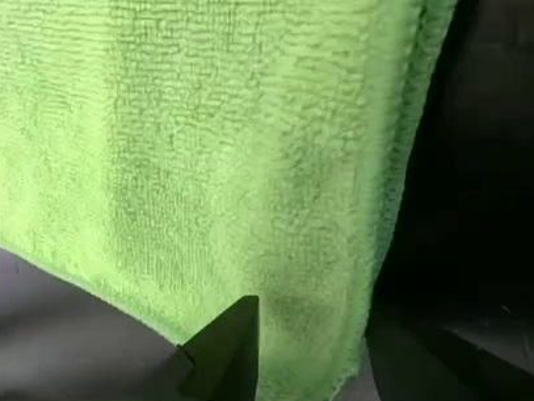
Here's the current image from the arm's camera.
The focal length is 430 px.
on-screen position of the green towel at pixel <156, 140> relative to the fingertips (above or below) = above
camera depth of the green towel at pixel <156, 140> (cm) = 12
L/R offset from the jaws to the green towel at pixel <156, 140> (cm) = left by 4
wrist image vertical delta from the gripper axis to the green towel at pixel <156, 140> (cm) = up by 4
